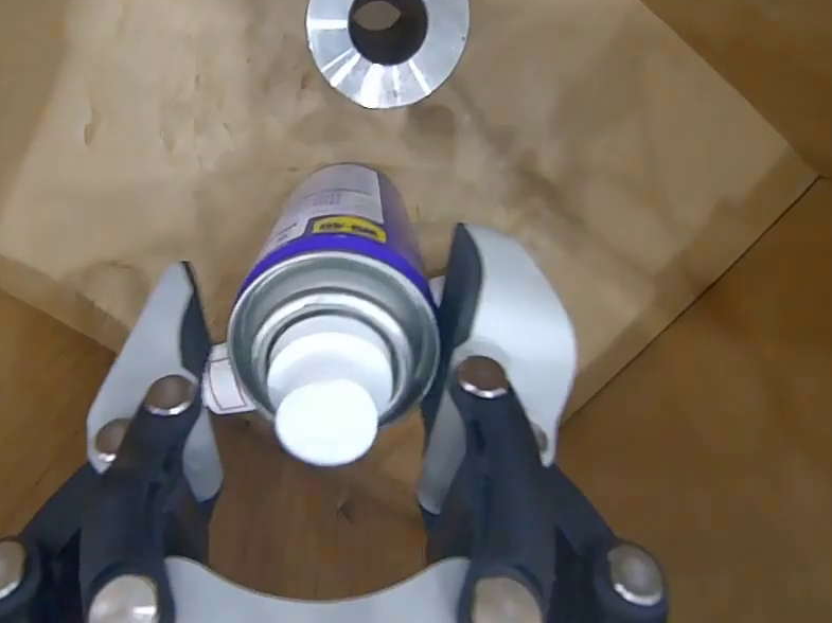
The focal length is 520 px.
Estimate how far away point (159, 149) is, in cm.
18.3
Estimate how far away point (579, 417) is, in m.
0.215
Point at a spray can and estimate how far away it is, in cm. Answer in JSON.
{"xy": [334, 340], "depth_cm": 8.5}
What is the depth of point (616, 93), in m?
0.173
